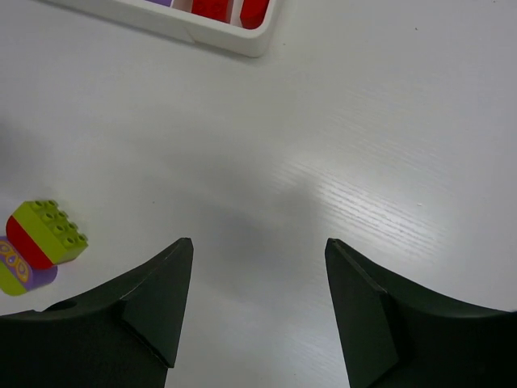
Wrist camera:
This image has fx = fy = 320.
Question: If the robot shifts sideways to the camera's left, does it go away from or toward the white tray located at [176, 23]?
Answer: Toward

Question: Judging by the camera image, is 'the gripper is not to the right of the lime green brick located at [49, 226]' true or false?
Answer: False

